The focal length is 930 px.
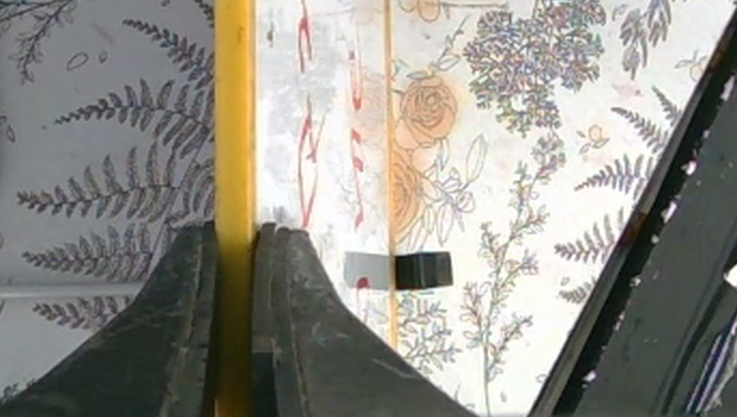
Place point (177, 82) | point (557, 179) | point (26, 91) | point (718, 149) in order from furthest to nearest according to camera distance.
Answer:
point (718, 149), point (557, 179), point (177, 82), point (26, 91)

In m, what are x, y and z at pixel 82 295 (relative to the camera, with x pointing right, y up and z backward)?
(-0.097, -0.030, -0.308)

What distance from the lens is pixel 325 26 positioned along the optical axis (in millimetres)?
203

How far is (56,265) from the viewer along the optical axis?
304 millimetres

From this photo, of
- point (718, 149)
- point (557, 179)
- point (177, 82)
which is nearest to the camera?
point (177, 82)

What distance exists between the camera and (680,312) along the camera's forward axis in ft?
1.486

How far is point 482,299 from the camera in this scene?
39.5cm

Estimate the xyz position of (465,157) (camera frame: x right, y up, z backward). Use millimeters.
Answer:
(39, 21, -392)

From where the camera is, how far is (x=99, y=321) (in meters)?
0.312

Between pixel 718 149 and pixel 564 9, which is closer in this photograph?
pixel 564 9

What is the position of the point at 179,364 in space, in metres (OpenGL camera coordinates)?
(-0.018, -0.015, -0.089)

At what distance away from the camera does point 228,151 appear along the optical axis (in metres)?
0.136

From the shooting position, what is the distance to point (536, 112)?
16.18 inches

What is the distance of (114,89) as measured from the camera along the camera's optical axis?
1.029 feet

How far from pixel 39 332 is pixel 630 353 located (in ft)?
0.866

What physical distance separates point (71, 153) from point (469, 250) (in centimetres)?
16.9

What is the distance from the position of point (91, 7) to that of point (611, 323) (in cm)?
26.6

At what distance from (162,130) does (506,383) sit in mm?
182

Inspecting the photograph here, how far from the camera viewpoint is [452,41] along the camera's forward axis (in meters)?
0.389

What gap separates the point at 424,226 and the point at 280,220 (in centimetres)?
23.1

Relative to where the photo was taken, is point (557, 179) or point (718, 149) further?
point (718, 149)

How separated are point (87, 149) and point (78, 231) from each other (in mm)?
28
